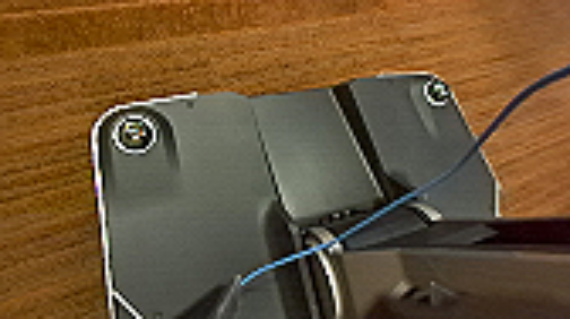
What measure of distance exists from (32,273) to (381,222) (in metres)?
0.613

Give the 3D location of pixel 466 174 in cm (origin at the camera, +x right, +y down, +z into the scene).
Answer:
(33.4, 2.8, 56.5)

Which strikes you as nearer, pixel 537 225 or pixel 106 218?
pixel 537 225

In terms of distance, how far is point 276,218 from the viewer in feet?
1.412

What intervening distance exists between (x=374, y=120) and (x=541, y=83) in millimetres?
305

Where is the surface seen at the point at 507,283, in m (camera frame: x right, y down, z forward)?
(0.136, 0.076, 0.188)

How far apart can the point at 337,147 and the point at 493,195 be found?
311 mm

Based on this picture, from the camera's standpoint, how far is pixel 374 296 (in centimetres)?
30.3

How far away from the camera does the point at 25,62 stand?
645 mm

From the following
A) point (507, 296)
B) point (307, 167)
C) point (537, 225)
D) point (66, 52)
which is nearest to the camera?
point (507, 296)

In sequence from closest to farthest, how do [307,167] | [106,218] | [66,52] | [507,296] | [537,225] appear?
[507,296], [537,225], [106,218], [307,167], [66,52]

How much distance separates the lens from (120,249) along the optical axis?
1.247 ft

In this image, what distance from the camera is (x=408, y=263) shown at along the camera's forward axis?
26.6cm

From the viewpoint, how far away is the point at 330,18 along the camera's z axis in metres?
0.839

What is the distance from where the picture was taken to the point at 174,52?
2.459 ft

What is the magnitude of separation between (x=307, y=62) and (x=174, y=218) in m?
0.510

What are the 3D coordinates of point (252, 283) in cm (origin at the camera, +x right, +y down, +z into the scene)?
(-4.1, 15.9, 39.3)

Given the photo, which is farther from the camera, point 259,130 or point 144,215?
point 259,130

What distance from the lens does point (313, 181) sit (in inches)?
19.65

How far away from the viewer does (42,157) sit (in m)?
0.636

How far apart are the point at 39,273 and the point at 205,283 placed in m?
0.401

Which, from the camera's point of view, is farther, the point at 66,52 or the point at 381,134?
the point at 66,52

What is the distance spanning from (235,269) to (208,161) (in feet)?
0.504
